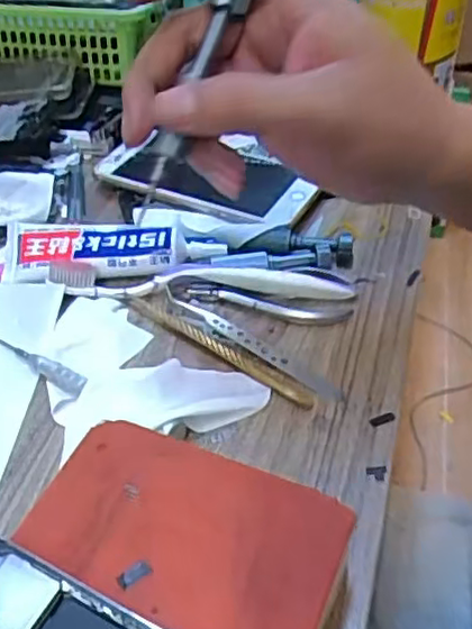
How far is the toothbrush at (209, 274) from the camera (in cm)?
43.4
